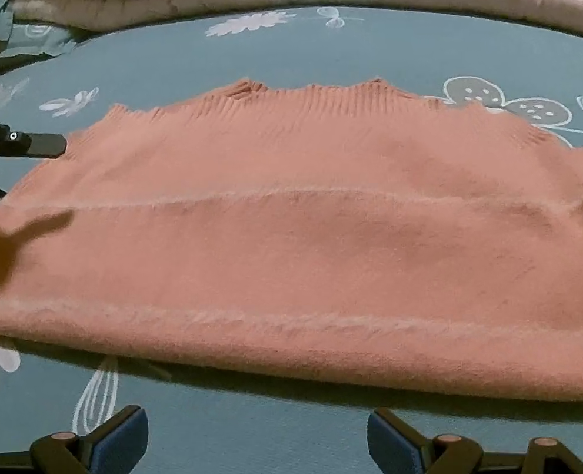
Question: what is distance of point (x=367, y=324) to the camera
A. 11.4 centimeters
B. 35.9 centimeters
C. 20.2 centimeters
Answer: C. 20.2 centimeters

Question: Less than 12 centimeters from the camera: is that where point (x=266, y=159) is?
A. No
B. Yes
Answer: A. No

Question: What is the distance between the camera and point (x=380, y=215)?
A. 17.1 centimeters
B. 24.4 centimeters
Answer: B. 24.4 centimeters

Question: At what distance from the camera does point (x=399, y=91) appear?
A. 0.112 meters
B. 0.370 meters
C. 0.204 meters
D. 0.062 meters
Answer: B. 0.370 meters

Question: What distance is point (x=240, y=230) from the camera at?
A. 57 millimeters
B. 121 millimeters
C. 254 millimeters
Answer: C. 254 millimeters

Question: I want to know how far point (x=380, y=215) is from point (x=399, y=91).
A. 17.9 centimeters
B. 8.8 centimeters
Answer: A. 17.9 centimeters

